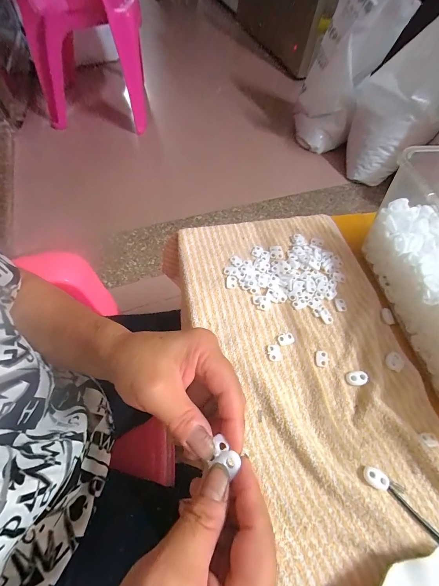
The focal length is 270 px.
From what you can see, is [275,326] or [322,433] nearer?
[322,433]

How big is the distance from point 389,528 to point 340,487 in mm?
45

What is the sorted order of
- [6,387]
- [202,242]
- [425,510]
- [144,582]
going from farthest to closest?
[202,242], [425,510], [6,387], [144,582]

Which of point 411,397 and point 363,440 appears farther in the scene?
point 411,397

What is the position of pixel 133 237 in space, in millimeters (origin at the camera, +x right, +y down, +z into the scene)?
(-334, -216, 1024)

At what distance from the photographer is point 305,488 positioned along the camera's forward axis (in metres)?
0.245

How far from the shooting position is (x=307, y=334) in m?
0.323

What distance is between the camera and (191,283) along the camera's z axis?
1.146ft

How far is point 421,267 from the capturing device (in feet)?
0.948

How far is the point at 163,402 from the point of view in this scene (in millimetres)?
166

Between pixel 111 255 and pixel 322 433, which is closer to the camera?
pixel 322 433

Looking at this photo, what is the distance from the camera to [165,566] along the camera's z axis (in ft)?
0.391

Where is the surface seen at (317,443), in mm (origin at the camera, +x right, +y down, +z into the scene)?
(97, 150, 264)

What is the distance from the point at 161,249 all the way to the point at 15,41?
4.614 ft

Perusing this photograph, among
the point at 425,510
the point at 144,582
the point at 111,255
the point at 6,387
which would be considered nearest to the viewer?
the point at 144,582

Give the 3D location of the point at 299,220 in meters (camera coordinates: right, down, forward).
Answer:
(0.127, -0.116, 0.424)

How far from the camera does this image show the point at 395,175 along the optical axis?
1.214 metres

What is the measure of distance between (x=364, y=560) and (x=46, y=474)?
0.869 ft

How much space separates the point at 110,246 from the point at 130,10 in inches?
38.23

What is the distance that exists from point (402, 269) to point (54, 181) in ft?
5.848

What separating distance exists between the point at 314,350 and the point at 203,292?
0.153 meters

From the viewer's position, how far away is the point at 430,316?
28.1 centimetres

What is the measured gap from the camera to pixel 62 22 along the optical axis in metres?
1.047
